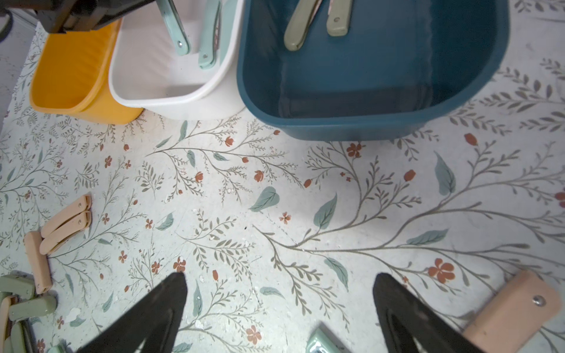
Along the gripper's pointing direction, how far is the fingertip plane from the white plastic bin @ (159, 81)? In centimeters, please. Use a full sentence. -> Projected onto the approach axis, the distance from the fingertips to the white plastic bin @ (159, 81) comes to 22.5 centimeters.
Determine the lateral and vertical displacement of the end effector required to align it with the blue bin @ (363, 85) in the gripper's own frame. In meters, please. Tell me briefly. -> It's 0.078 meters to the right and 0.074 meters up.
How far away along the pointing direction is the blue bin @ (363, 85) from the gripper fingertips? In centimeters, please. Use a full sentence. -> Only counting the approach direction, the blue bin @ (363, 85) is forward of the fingertip plane by 14.1 centimeters.
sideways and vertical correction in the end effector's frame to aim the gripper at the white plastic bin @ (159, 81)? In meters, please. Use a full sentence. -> It's 0.164 meters to the left and 0.072 meters up in the gripper's frame.
